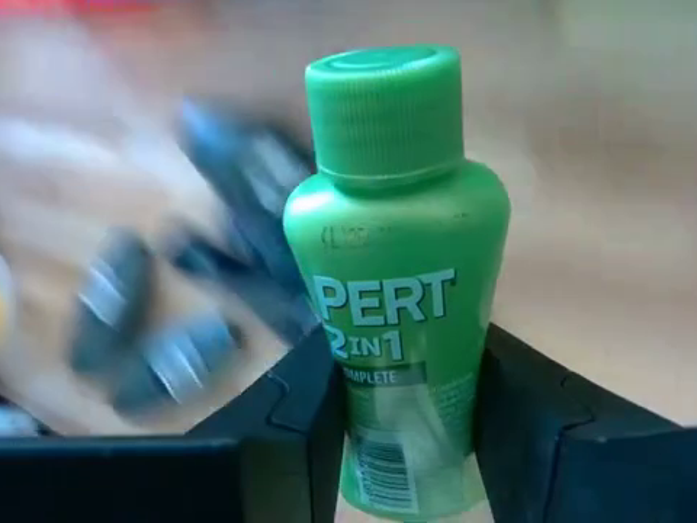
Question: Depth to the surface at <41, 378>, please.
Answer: 480 mm or so.

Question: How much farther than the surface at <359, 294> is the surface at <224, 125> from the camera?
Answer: Around 209 mm, I think.

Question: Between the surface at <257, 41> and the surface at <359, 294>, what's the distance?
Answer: About 240 mm, straight-line.

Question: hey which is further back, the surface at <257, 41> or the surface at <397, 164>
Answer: I'd go with the surface at <257, 41>.

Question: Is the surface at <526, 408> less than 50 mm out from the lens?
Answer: nope

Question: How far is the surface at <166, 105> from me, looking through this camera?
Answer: 315 mm, roughly.

